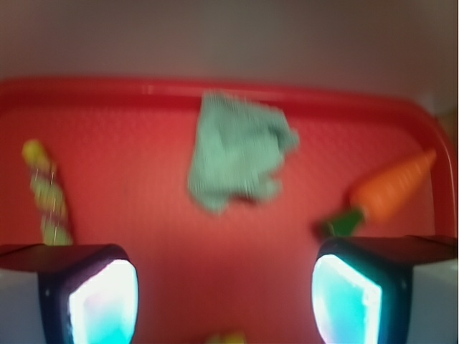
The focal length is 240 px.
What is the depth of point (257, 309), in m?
0.16
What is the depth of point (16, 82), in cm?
16.6
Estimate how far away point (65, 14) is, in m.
0.13
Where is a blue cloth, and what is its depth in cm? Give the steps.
Position in the image: (238, 152)
Endpoints: (235, 197), (253, 102)
Size in pixels = √((253 - 235)² + (197 - 102)²) = 97 px
Real size ≈ 6.5 cm
Depth = focal length · real size / size in pixels = 240 · 6.5 / 97 = 16.1 cm
